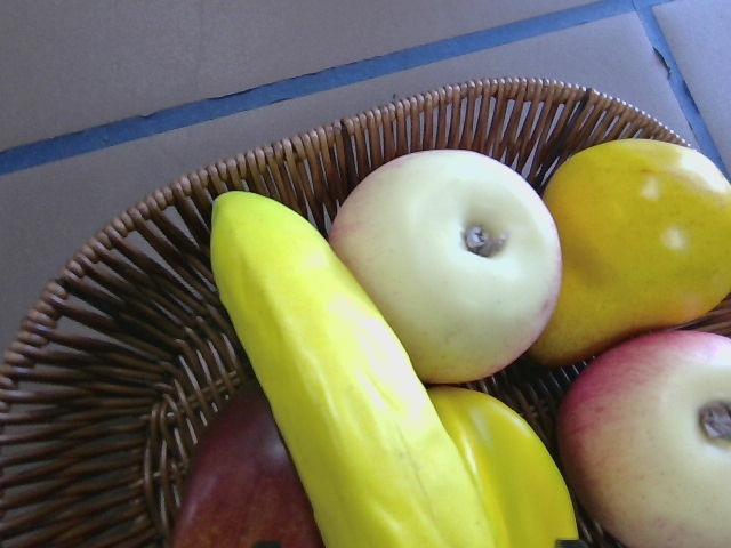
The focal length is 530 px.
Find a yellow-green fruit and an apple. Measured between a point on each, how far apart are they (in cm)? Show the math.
Yellow-green fruit: pixel (641, 206), depth ≈ 17.8 cm
Apple: pixel (446, 234), depth ≈ 15.9 cm
Difference in the image plane ≈ 7.0 cm
Depth difference = 17.8 − 15.9 = 1.9 cm
Straight-line distance = √(difference in the image plane² + depth difference²) = √(7.0² + 1.9²) = 7.3 cm
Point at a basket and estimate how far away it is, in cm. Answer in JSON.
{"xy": [126, 359], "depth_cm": 19.0}
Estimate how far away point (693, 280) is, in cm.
18.4
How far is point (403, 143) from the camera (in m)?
0.208
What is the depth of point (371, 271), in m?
0.160
